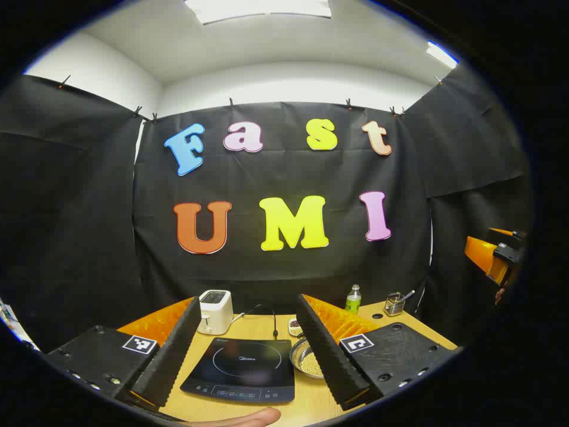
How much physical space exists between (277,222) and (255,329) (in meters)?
0.566

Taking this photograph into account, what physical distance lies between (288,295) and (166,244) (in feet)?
2.263

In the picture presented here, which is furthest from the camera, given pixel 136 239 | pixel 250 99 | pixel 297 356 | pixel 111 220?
pixel 250 99

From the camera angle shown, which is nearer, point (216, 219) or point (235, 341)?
point (235, 341)

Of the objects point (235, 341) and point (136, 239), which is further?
point (136, 239)

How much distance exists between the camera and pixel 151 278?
2.520 ft

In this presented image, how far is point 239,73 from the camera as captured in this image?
53.64 inches

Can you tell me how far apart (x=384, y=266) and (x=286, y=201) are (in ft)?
2.142

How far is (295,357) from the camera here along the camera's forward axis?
1.276 feet

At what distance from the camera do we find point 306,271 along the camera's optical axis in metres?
0.898

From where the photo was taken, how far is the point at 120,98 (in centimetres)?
80.1

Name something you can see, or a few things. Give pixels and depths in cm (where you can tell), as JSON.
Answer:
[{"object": "table", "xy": [253, 328], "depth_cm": 62.6}, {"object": "cooktop", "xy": [240, 370]}]

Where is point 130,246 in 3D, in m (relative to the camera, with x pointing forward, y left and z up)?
(0.725, 0.780, -0.194)

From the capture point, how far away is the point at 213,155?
912mm

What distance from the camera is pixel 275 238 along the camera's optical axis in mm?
913

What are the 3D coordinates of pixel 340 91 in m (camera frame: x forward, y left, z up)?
(1.255, -0.538, 1.172)

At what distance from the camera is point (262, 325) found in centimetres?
65.0

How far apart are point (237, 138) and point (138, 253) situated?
904 millimetres
